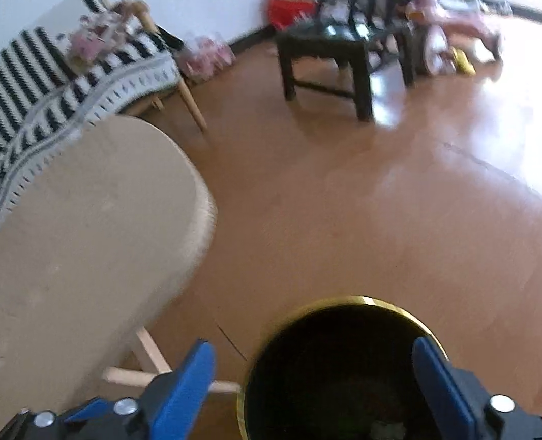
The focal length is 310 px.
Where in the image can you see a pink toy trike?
[446, 16]

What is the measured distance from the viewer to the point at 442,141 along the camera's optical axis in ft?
2.690

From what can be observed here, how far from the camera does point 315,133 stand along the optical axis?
3.313 feet

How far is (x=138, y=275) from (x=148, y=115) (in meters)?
1.715

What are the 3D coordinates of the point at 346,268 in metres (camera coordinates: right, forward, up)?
(0.165, 0.661, -0.104)

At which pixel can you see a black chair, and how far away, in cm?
(339, 37), 87.6 cm

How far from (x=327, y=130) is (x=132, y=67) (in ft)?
2.340

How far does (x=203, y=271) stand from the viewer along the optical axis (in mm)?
787

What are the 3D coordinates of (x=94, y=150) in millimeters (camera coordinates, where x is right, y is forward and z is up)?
(-287, 439, 120)

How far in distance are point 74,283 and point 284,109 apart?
108.1 centimetres

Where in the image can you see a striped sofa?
[33,82]

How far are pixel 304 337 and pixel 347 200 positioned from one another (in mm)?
463

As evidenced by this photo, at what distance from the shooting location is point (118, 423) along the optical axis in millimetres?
61

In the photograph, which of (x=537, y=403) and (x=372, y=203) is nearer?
(x=537, y=403)

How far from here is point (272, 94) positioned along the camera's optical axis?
1.307 metres

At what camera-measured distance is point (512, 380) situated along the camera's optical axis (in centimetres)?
38.6

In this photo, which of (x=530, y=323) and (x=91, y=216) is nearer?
(x=91, y=216)

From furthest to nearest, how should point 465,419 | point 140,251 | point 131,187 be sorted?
1. point 131,187
2. point 140,251
3. point 465,419

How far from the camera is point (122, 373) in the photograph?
0.317 metres

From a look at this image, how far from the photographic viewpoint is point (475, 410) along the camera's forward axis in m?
0.057
